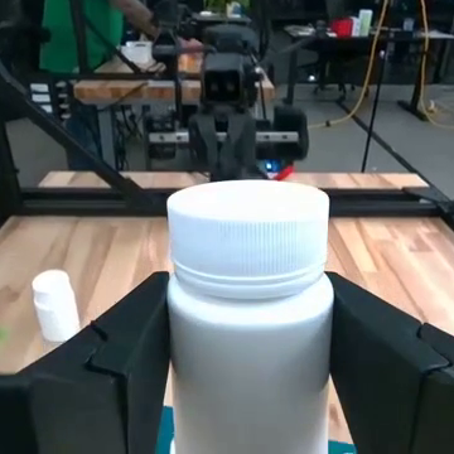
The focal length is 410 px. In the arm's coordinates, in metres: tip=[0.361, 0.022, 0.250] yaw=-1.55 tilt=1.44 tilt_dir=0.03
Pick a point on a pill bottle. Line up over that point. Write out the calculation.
Pill bottle: at (251, 295)
Going straight down, the gripper lands at: (254, 293)
Offset right in the picture ~ -0.003 m
Offset up in the picture ~ -0.026 m
Picture right, in the arm's axes = (cos(yaw), sin(yaw)) = (cos(-1.55), sin(-1.55)) = (0.021, -1.000)
Picture up, in the arm's axes = (-sin(yaw), cos(yaw)) = (1.000, 0.021)
Move = offset right * picture right + offset up * picture up = -0.003 * (0.021, -1.000) + (-0.026) * (1.000, 0.021) = (-0.026, 0.002) m
Goal = tip + move = (0.361, 0.022) + (-0.026, 0.002) = (0.335, 0.024) m
Length of the move = sqrt((-0.026)**2 + 0.002**2) = 0.026 m
Lined up before moving (within 0.02 m)? 0.026 >= 0.02, so no
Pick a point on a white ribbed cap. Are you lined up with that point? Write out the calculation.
White ribbed cap: at (249, 225)
Going straight down, the gripper lands at: (254, 293)
Offset right in the picture ~ -0.003 m
Offset up in the picture ~ -0.023 m (as if seen from straight overhead; perspective puts the point's pixel above the landing spot)
Picture right, in the arm's axes = (cos(yaw), sin(yaw)) = (cos(-1.55), sin(-1.55)) = (0.021, -1.000)
Picture up, in the arm's axes = (-sin(yaw), cos(yaw)) = (1.000, 0.021)
Move = offset right * picture right + offset up * picture up = -0.003 * (0.021, -1.000) + (-0.023) * (1.000, 0.021) = (-0.023, 0.003) m
Goal = tip + move = (0.361, 0.022) + (-0.023, 0.003) = (0.338, 0.025) m
Length of the move = sqrt((-0.023)**2 + 0.003**2) = 0.023 m
Lined up (within 0.02 m)? 0.023 >= 0.02, so no
